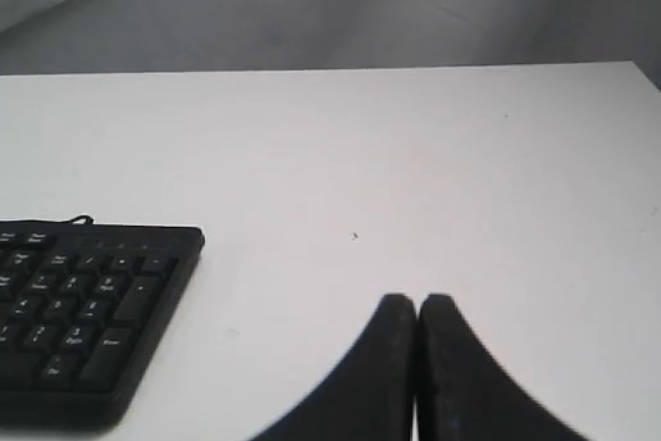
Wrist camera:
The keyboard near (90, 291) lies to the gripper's left.
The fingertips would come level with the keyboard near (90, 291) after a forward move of 215 millimeters.
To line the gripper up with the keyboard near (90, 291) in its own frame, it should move 177 millimeters left and 100 millimeters down.
